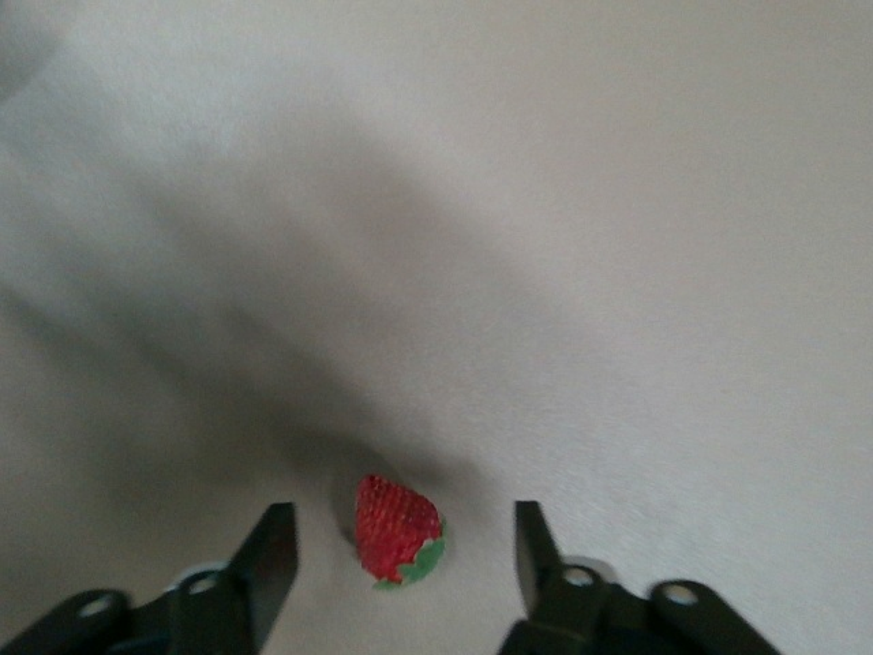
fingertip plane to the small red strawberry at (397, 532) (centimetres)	1.2
